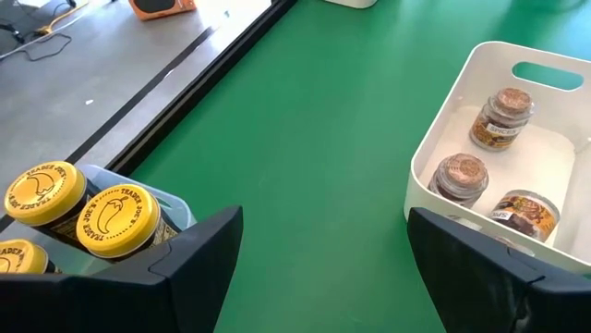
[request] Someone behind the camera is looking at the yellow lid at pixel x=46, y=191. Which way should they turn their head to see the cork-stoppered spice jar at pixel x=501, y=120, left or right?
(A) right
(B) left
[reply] A
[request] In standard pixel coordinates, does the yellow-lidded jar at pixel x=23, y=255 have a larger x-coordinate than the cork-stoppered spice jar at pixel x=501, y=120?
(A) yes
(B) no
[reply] B
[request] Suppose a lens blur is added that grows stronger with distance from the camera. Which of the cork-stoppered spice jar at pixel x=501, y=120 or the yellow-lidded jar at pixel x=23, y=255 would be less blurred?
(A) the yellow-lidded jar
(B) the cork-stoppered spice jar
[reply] A
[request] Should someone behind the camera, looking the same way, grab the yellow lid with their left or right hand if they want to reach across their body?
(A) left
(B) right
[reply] B
